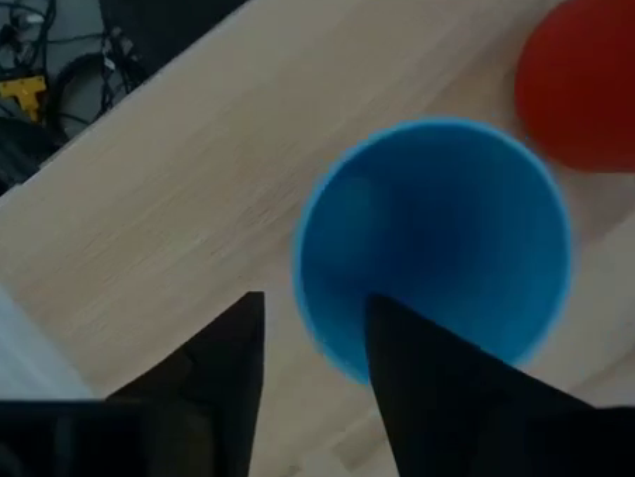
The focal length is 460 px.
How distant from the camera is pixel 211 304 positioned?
0.220 metres

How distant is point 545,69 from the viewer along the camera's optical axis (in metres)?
0.195

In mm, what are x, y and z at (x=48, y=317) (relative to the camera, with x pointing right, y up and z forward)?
(-130, -38, 209)

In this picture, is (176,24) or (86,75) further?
(86,75)

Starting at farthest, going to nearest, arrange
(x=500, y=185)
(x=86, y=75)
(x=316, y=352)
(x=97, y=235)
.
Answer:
(x=86, y=75), (x=316, y=352), (x=97, y=235), (x=500, y=185)

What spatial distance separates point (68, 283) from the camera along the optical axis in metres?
0.209

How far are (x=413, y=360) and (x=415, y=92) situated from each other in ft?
0.559

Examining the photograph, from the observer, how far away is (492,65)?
0.224m

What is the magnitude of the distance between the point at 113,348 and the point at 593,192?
0.822ft

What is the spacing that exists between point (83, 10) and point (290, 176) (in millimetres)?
1194

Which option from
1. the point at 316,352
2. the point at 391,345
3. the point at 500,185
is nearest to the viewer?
the point at 391,345

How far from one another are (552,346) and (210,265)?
1.087ft

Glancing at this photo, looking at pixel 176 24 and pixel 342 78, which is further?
pixel 176 24

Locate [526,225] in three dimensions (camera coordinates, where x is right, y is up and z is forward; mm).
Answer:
(60, 4, 137)

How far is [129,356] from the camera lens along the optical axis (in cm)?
21.7

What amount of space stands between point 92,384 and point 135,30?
605mm

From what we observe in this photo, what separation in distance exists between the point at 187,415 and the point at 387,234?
0.172 meters

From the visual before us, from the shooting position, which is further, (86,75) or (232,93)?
(86,75)

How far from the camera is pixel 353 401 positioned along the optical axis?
236 millimetres

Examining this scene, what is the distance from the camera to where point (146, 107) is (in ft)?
0.668

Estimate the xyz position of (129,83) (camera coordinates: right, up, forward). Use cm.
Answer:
(-46.8, 38.5, 109.5)

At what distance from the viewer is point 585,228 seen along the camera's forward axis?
0.239m

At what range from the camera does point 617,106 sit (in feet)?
0.529
